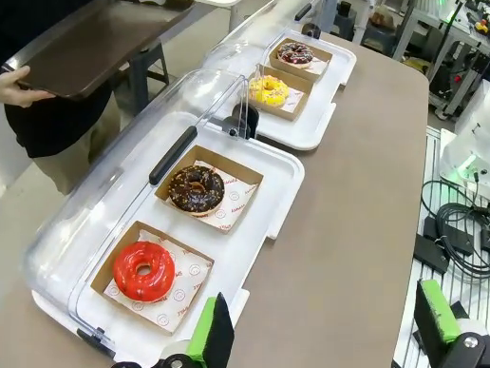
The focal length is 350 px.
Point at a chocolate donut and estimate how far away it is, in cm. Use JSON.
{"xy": [196, 188], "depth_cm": 55.7}
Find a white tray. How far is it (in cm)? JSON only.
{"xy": [137, 341], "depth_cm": 40.9}
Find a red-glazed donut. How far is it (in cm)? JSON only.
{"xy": [143, 288], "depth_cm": 43.6}
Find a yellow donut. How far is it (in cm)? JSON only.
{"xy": [268, 89], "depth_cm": 75.5}
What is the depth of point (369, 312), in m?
0.527
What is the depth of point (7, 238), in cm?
125.1
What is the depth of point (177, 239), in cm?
50.1
